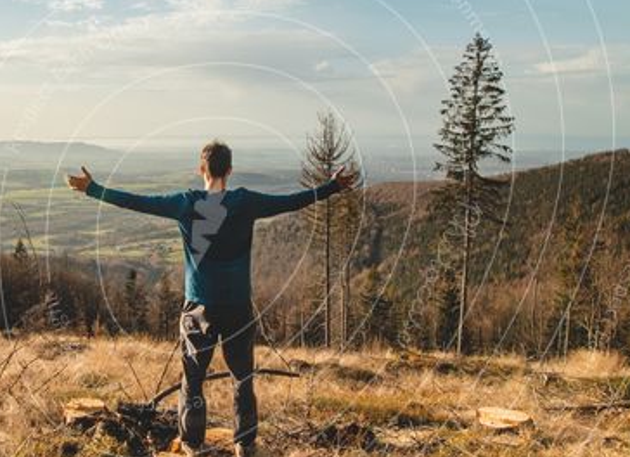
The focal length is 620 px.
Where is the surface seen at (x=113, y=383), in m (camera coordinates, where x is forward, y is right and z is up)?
(10.99, -3.81, -2.92)

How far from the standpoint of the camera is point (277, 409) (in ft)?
31.6

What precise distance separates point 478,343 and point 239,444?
62.4 m

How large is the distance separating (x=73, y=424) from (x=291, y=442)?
9.44 ft

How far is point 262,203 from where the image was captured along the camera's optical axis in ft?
19.2

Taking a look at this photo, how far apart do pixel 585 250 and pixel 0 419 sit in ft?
186

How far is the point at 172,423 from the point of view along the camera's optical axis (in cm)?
787

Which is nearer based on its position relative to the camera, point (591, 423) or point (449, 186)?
point (591, 423)

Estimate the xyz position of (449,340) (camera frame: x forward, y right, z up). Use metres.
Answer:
(52.55, 10.49, -9.25)

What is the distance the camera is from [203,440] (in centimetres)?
606

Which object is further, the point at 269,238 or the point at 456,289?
the point at 269,238

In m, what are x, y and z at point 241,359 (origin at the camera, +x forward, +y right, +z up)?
(5.87, -0.73, -1.27)

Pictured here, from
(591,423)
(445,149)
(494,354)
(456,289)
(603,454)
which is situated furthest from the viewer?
(456,289)

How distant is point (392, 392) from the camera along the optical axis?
40.1 ft

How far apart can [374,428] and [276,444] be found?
70.0 inches

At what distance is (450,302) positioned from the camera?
2179 inches

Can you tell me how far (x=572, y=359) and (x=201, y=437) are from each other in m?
17.9

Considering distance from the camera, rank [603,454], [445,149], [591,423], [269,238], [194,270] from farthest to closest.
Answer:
[269,238]
[445,149]
[591,423]
[603,454]
[194,270]

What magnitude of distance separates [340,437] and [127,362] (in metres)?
6.22

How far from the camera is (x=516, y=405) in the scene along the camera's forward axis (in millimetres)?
11194

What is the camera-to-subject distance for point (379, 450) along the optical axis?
26.0ft

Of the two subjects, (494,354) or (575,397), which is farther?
(494,354)

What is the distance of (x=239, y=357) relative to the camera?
19.2 ft
